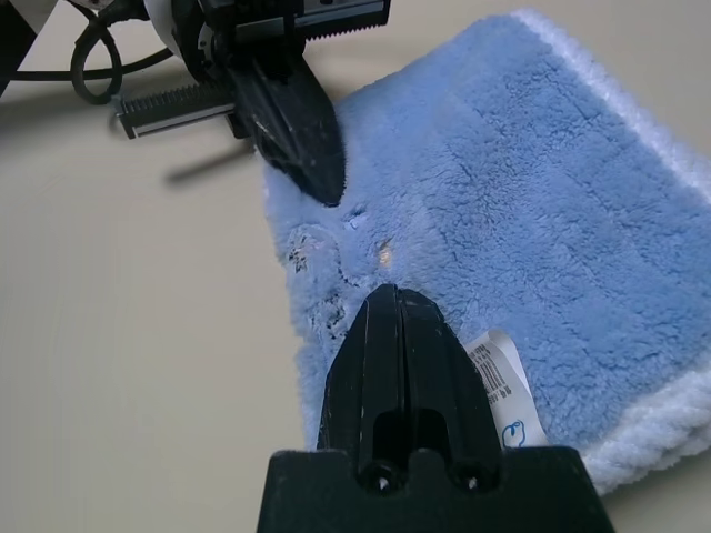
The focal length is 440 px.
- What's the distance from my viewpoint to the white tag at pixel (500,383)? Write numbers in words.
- Four inches.
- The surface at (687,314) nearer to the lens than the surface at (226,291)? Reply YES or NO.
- YES.
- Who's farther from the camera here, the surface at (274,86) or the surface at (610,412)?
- The surface at (274,86).
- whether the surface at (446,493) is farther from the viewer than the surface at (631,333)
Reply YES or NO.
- NO.
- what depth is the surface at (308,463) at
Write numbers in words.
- Three inches.
